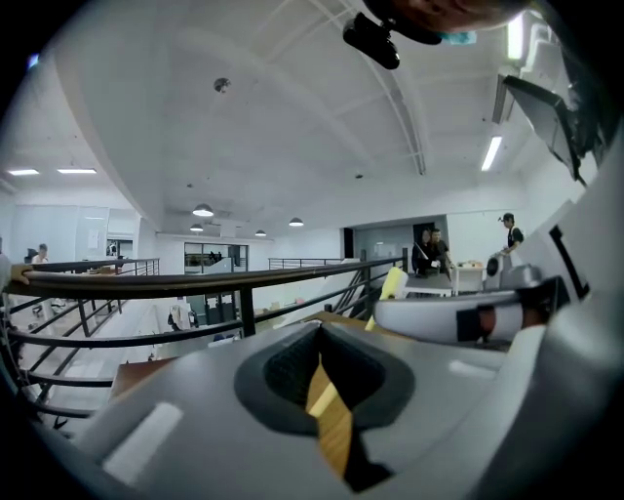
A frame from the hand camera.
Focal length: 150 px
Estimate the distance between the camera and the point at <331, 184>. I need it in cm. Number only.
476
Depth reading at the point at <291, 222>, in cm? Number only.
514
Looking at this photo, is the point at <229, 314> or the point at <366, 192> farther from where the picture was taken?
point at <229, 314>
